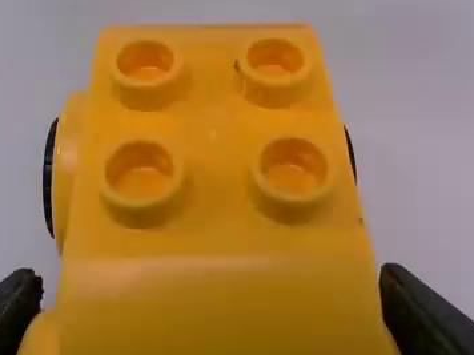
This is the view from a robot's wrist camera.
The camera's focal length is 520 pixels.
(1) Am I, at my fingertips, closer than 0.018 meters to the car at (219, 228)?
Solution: No
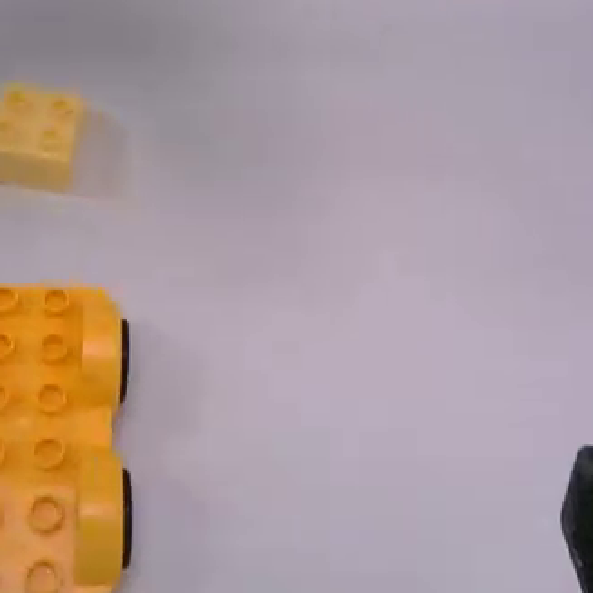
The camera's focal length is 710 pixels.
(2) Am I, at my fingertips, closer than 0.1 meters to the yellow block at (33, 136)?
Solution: No
